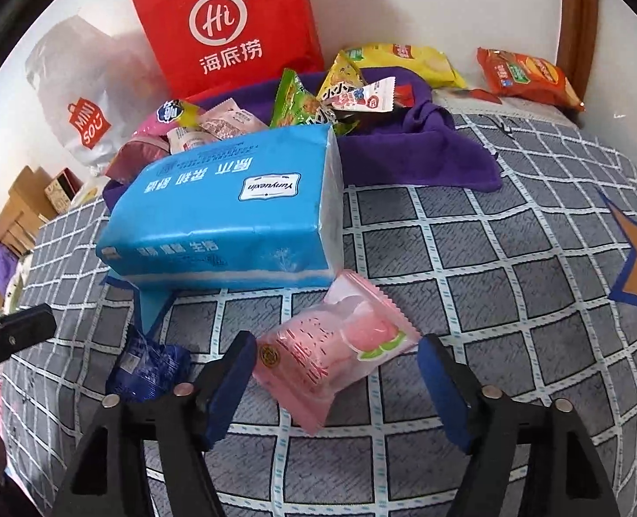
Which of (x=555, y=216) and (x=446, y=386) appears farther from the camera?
(x=555, y=216)

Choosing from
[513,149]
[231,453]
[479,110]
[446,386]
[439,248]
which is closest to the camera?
[446,386]

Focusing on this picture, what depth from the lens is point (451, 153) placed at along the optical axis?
16.0 centimetres

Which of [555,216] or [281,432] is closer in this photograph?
[281,432]

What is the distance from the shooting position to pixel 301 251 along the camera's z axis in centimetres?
11.4

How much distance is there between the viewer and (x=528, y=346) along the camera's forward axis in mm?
102

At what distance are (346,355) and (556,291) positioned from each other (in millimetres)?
127

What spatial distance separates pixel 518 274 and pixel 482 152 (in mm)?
95

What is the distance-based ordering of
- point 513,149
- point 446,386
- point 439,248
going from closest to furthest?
point 446,386
point 439,248
point 513,149

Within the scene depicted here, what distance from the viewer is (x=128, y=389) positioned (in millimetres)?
115

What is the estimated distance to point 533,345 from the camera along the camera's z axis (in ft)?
0.332

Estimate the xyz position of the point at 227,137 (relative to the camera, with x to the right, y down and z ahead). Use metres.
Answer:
(-0.090, -0.117, 0.234)

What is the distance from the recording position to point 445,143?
0.156m

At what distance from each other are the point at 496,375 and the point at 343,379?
74 mm

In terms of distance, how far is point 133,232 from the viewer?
0.128 metres

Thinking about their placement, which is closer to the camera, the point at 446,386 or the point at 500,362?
the point at 446,386

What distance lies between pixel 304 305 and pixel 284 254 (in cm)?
3.8

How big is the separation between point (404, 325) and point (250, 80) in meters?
0.364

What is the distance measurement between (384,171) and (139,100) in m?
0.406

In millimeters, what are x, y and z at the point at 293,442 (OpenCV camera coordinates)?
(-13, 82, 101)

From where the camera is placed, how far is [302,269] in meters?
0.128

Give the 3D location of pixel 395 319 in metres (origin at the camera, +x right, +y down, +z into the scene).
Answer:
(0.034, 0.027, 0.115)

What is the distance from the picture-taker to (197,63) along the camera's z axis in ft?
0.934
